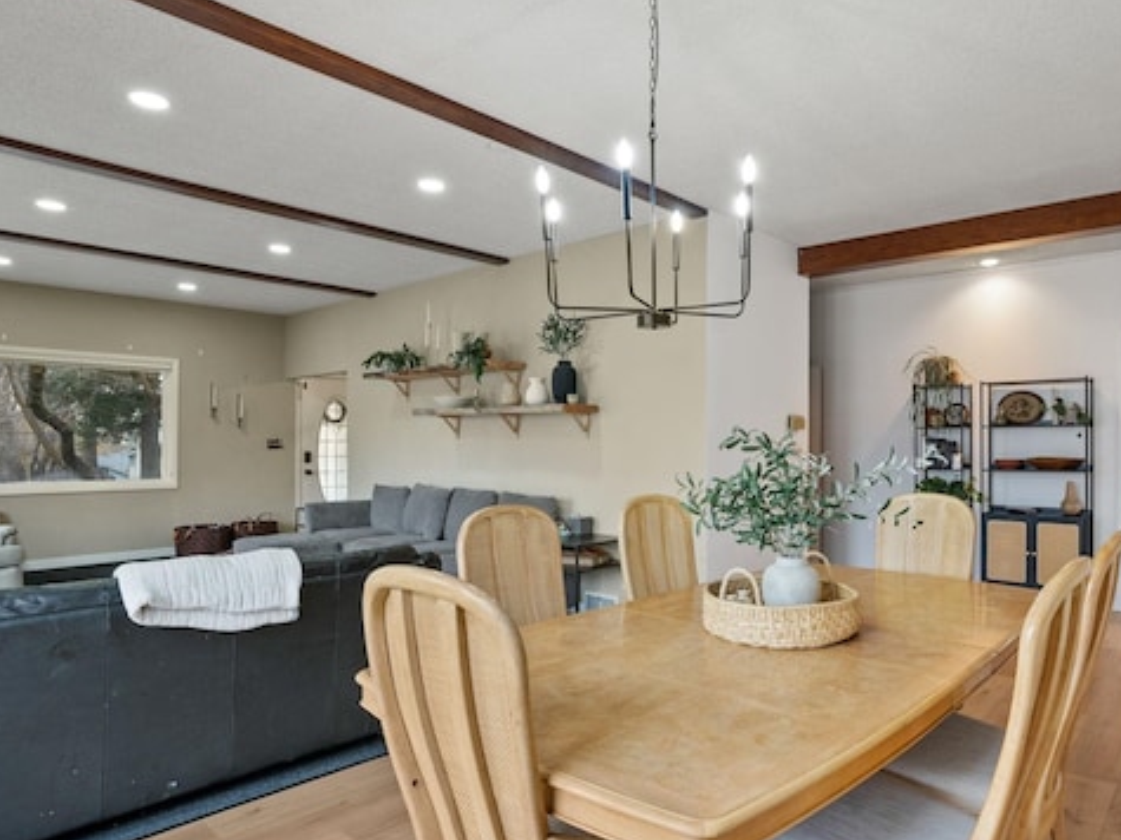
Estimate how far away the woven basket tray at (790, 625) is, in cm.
189.1
